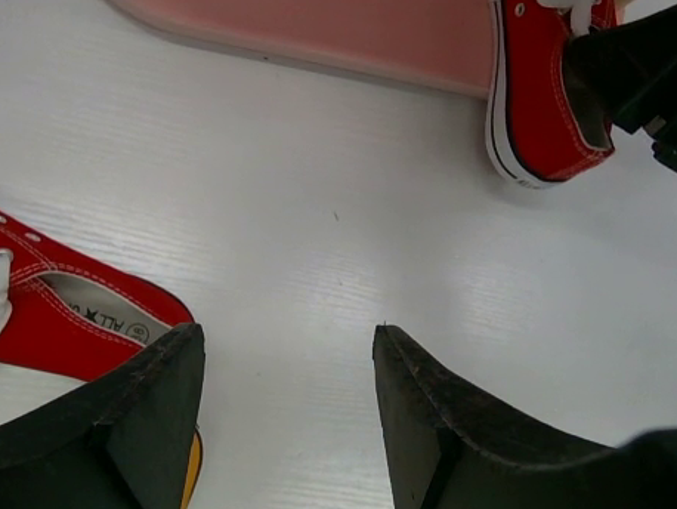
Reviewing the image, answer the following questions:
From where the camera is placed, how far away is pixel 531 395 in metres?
0.413

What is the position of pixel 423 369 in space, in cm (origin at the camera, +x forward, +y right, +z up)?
(10.8, 1.6, -2.1)

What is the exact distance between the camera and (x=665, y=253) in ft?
1.508

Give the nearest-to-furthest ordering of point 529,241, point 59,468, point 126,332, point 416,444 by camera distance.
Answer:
1. point 59,468
2. point 416,444
3. point 126,332
4. point 529,241

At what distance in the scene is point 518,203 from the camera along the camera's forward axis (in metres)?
0.426

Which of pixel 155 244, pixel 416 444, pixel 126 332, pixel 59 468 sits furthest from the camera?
pixel 155 244

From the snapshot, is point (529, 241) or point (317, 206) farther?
point (529, 241)

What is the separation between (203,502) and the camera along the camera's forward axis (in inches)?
13.44

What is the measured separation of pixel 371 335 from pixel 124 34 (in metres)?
0.247

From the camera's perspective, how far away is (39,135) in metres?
0.336

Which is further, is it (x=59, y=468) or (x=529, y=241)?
(x=529, y=241)

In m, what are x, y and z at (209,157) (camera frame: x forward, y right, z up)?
(0.364, -0.082, 0.061)

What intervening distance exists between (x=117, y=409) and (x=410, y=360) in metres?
0.055

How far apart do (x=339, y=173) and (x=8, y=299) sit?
212 millimetres

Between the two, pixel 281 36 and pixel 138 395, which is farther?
pixel 281 36

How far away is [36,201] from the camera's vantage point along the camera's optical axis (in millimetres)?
331

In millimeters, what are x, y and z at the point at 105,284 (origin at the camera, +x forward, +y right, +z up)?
(282, -116, -15)

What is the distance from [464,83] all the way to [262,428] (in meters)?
0.263

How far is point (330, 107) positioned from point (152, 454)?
0.323 metres

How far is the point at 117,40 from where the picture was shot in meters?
0.355

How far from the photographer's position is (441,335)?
39.8cm

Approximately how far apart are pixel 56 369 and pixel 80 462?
0.258m

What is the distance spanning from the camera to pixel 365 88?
400 millimetres
